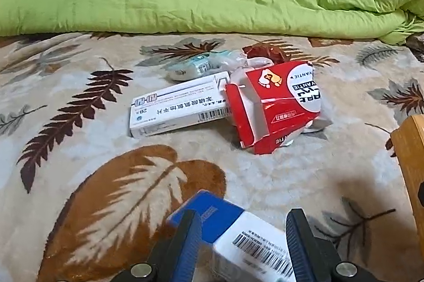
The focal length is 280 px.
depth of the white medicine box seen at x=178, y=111 26.6 cm
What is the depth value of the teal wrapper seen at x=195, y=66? 32.2 cm
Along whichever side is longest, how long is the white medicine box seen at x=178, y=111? 10.0 cm
